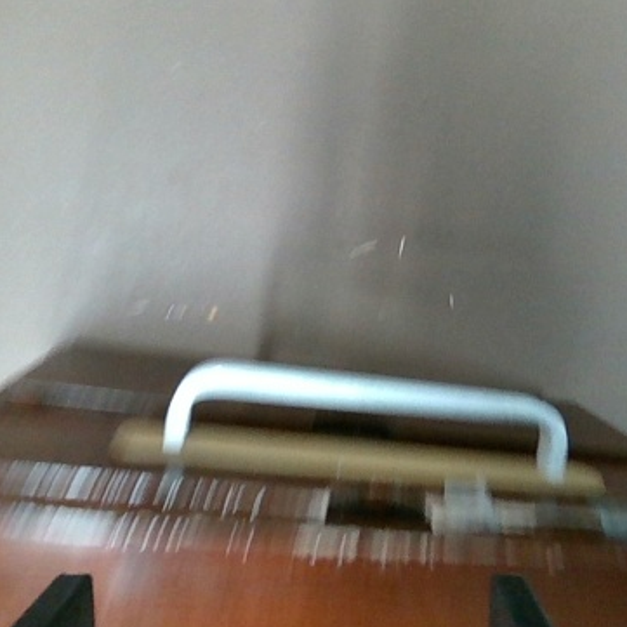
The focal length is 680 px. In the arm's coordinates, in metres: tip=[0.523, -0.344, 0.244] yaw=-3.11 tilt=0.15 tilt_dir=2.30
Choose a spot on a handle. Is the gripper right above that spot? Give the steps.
Handle: at (238, 381)
Going straight down, the gripper lands at: (277, 354)
Offset right in the picture ~ -0.016 m
Offset up in the picture ~ 0.025 m, ignoring height (the point only appears below the landing spot because of the viewpoint)
Picture right, in the arm's axes = (cos(yaw), sin(yaw)) = (cos(-3.11), sin(-3.11)) = (-1.000, -0.032)
Picture up, in the arm's axes = (-sin(yaw), cos(yaw)) = (0.032, -1.000)
Move = offset right * picture right + offset up * picture up = -0.016 * (-1.000, -0.032) + 0.025 * (0.032, -1.000) = (0.017, -0.024) m
Target = tip + move = (0.523, -0.344) + (0.017, -0.024) = (0.540, -0.368) m
Distance to move = sqrt(0.017**2 + (-0.024)**2) = 0.029 m
Lined up (within 0.02 m)? 0.029 >= 0.02, so no
